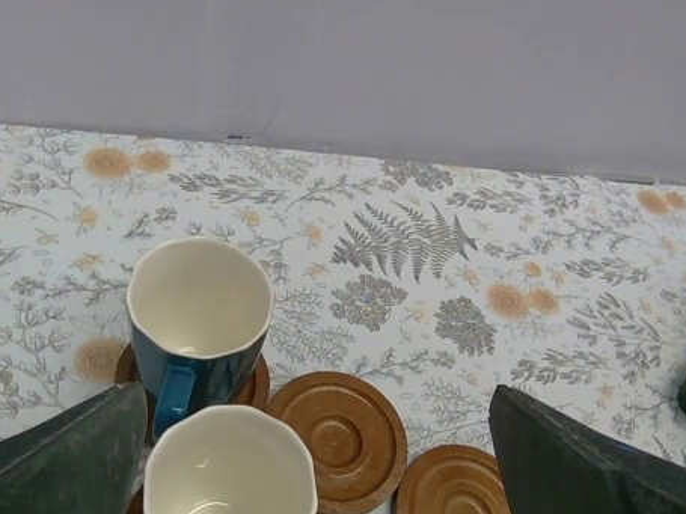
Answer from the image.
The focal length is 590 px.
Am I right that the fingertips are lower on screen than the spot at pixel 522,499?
No.
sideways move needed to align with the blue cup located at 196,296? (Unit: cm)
7.9 cm to the left, more or less.
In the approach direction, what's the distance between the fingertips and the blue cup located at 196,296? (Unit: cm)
16.9 cm ahead.
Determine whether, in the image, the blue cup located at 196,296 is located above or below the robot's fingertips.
The blue cup located at 196,296 appears above the robot's fingertips in the image.
